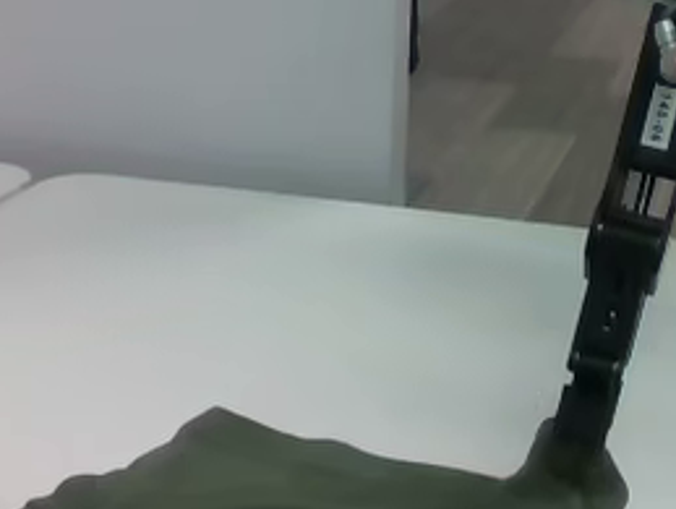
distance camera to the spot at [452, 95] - 376.6 centimetres
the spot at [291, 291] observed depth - 75.7 centimetres
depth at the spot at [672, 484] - 57.7 centimetres
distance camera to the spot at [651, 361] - 68.3 centimetres
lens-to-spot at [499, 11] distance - 464.4 centimetres
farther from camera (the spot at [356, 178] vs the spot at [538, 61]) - The spot at [538, 61]
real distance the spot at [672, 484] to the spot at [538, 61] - 358.6 centimetres
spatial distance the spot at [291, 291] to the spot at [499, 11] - 398.7 centimetres
